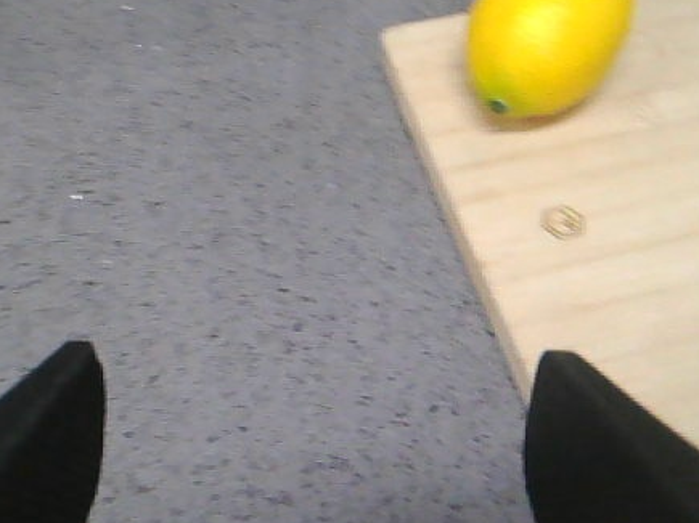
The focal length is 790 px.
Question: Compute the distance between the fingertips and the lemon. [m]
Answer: About 0.245 m from the lemon.

